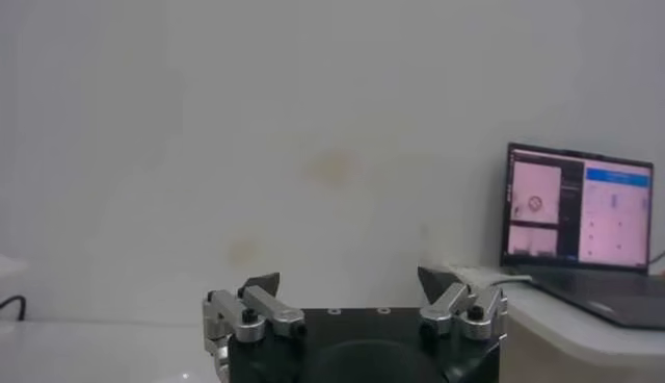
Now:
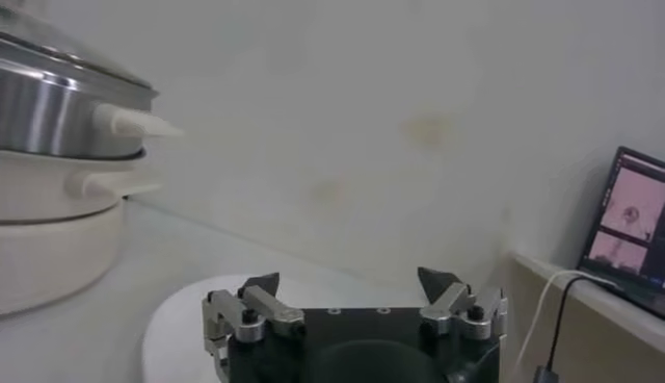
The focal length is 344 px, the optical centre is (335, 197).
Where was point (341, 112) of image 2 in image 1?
[237, 172]
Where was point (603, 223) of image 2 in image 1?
[512, 217]
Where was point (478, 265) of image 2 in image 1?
[412, 286]
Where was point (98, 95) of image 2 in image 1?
out of view
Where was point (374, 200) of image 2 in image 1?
[293, 249]
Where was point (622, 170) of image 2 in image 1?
[517, 164]
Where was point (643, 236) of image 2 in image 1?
[550, 220]
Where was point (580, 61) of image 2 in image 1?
[453, 73]
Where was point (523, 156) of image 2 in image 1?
[425, 172]
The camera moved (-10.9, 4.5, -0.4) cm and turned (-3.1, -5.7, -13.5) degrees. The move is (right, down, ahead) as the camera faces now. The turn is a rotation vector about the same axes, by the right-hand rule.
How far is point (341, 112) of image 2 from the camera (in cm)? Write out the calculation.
Match in image 1: (237, 172)
Lens distortion: small
Corrected for the turn = (237, 172) rotated by (3.1, 5.7, 13.5) degrees = (283, 136)
Shift in x = 283 - 341 = -58 px
Pixels from centre = 283 - 335 = -52 px
Depth = (focal length * move right - pixels from centre * move ahead) / shift = (344 * (-10.9) - (-52) * (-0.4)) / (-58) = (-3749.6 - 20.8) / (-58) = -3770.4 / (-58) = 65.0 cm
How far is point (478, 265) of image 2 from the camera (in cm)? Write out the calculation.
Match in image 1: (412, 286)
Lens distortion: small
Corrected for the turn = (412, 286) rotated by (3.1, 5.7, 13.5) degrees = (426, 288)
Shift in x = 426 - 478 = -52 px
Pixels from centre = 426 - 335 = 91 px
Depth = (focal length * move right - pixels from centre * move ahead) / shift = (344 * (-10.9) - 91 * (-0.4)) / (-52) = (-3749.6 - (-36.4)) / (-52) = -3713.2 / (-52) = 71.4 cm
